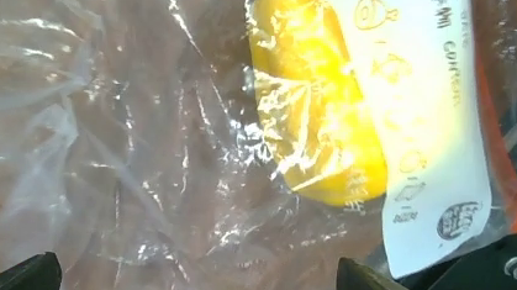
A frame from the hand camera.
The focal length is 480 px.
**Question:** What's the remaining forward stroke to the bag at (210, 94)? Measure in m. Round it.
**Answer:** 0.09 metres

